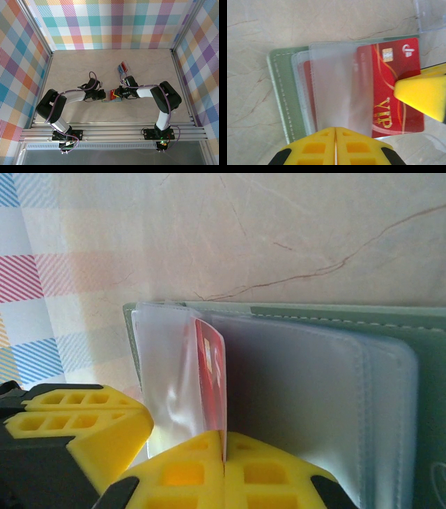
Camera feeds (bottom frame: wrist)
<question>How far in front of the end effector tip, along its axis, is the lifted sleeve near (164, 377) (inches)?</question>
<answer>Around 2.1 inches to go.</answer>
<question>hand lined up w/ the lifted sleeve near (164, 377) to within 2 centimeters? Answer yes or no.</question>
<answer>No.</answer>
